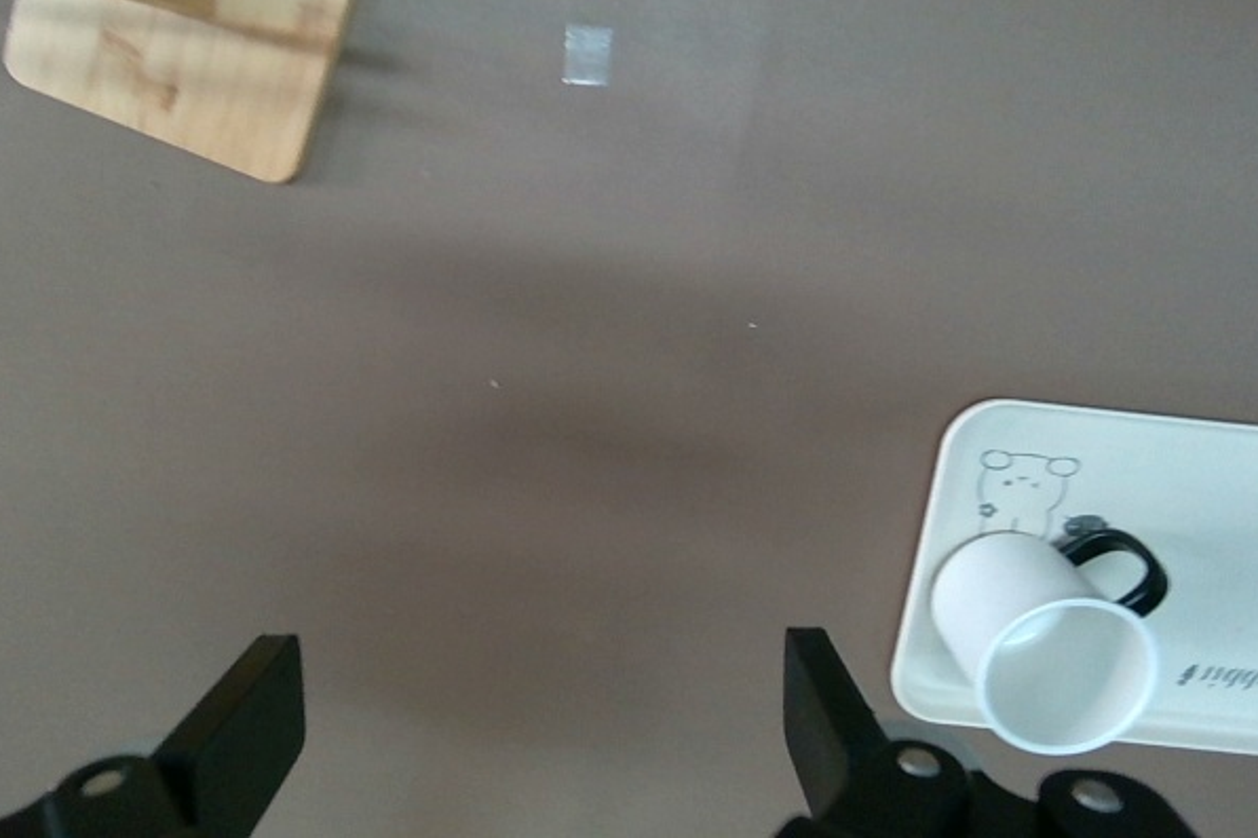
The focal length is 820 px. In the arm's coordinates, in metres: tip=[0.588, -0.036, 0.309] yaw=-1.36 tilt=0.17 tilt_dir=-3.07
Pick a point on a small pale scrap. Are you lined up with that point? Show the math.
Small pale scrap: pixel (585, 41)
Spot straight below the gripper: (594, 311)
Offset right in the image ~ -0.002 m
Offset up in the image ~ 0.145 m
Image right, in the arm's axes = (cos(yaw), sin(yaw)) = (cos(-1.36), sin(-1.36)) = (0.209, -0.978)
Image up, in the arm's axes = (-sin(yaw), cos(yaw)) = (0.978, 0.209)
Move = offset right * image right + offset up * image up = -0.002 * (0.209, -0.978) + 0.145 * (0.978, 0.209) = (0.141, 0.032) m
New position = tip + move = (0.588, -0.036) + (0.141, 0.032) = (0.729, -0.004) m
Distance to move = sqrt(0.141**2 + 0.032**2) = 0.145 m
Lined up (within 0.02 m)? 0.145 >= 0.02, so no
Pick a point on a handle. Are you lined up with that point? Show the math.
Handle: pixel (1107, 541)
Spot straight below the gripper: (594, 311)
Offset right in the image ~ 0.297 m
Offset up in the image ~ -0.138 m
Image right, in the arm's axes = (cos(yaw), sin(yaw)) = (cos(-1.36), sin(-1.36)) = (0.209, -0.978)
Image up, in the arm's axes = (-sin(yaw), cos(yaw)) = (0.978, 0.209)
Move = offset right * image right + offset up * image up = 0.297 * (0.209, -0.978) + (-0.138) * (0.978, 0.209) = (-0.073, -0.319) m
New position = tip + move = (0.588, -0.036) + (-0.073, -0.319) = (0.515, -0.355) m
Distance to move = sqrt((-0.073)**2 + (-0.319)**2) = 0.327 m
Lined up (within 0.02 m)? 0.327 >= 0.02, so no
